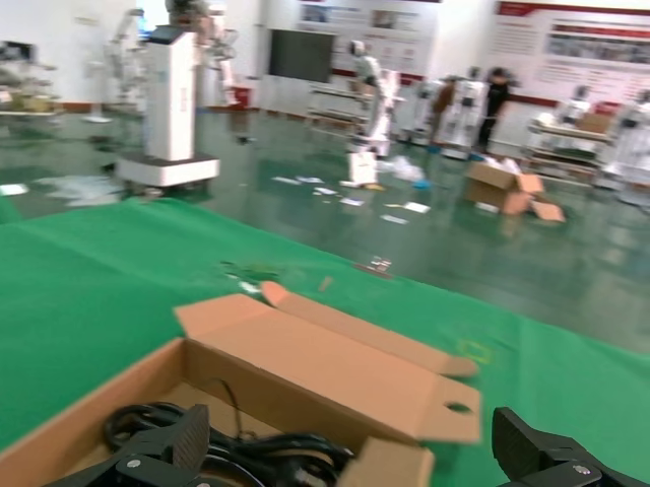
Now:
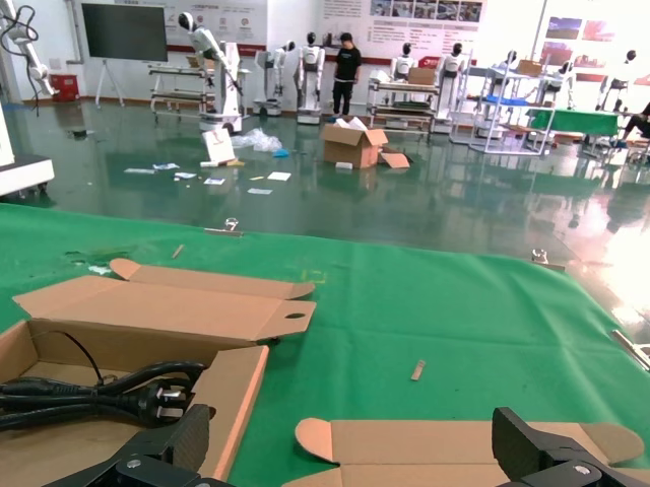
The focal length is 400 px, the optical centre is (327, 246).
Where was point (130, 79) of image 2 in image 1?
[294, 96]
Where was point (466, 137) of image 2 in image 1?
[638, 197]
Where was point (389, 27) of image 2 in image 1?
[564, 67]
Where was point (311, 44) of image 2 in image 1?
[473, 78]
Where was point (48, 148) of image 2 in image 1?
[216, 149]
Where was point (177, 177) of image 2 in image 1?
[317, 191]
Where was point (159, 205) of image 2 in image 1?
[297, 215]
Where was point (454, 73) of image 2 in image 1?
[634, 123]
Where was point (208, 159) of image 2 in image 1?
[349, 179]
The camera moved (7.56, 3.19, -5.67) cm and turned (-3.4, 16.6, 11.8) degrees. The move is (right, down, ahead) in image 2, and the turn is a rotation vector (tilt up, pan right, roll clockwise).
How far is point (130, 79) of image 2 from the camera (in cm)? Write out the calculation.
Match in image 1: (294, 96)
Lens distortion: small
With the camera's turn undone = (294, 96) rotated by (3.4, -16.6, -11.8) degrees = (132, 78)
Disparity in x = 132 - 130 = 2 px, too small to triangulate
Estimated depth: about 567.7 cm
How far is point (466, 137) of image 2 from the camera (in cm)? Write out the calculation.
Match in image 1: (638, 197)
Lens distortion: small
With the camera's turn undone = (638, 197) rotated by (3.4, -16.6, -11.8) degrees = (470, 139)
Disparity in x = 470 - 466 = 4 px, too small to triangulate
Estimated depth: about 536.9 cm
